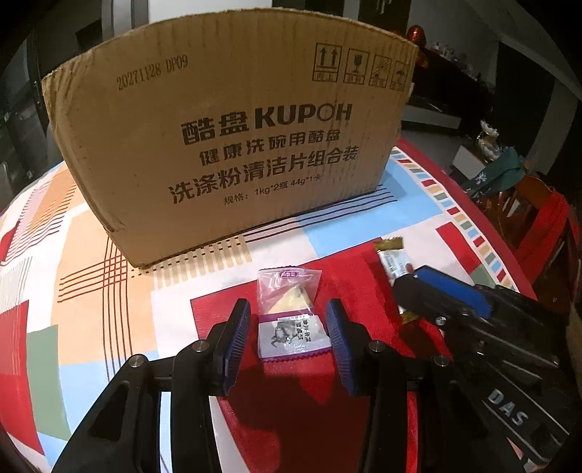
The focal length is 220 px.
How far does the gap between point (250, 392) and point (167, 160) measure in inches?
5.34

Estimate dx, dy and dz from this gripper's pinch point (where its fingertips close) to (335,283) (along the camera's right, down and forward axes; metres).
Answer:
(0.033, -0.009, 0.024)

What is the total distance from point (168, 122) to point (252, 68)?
0.048m

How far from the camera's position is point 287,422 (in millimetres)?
99

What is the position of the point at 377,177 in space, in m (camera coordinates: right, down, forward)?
(0.085, -0.066, 0.194)

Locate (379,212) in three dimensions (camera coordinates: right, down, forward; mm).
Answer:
(87, -34, 201)

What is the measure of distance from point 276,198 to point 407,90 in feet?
0.446

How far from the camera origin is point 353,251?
0.171 metres

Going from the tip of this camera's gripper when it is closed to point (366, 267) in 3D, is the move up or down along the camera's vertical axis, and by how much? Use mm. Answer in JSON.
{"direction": "up", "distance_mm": 19}

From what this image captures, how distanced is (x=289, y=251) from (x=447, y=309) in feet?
0.381

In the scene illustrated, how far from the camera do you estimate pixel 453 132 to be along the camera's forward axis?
93.54 inches

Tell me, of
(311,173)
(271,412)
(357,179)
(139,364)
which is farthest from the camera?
(357,179)

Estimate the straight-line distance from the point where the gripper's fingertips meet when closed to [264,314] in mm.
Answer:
15

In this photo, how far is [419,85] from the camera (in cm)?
182.2

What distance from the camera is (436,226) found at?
19.7 cm

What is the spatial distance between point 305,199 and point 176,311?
0.127 metres

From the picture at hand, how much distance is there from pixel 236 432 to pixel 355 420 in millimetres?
70

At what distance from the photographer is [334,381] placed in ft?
0.376

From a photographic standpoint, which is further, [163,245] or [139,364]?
[163,245]

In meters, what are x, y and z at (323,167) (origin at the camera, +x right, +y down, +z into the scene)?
(0.025, -0.058, 0.154)

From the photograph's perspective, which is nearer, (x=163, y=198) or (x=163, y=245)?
(x=163, y=198)

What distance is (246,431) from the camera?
0.308 ft

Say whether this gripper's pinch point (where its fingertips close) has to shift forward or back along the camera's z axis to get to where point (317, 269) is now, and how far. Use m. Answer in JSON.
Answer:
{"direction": "forward", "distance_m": 0.030}

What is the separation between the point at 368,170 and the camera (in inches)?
7.04

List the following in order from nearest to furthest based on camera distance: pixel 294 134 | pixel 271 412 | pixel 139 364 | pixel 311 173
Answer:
pixel 139 364 → pixel 271 412 → pixel 294 134 → pixel 311 173

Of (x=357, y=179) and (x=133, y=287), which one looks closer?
(x=133, y=287)

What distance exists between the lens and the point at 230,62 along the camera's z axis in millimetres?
73
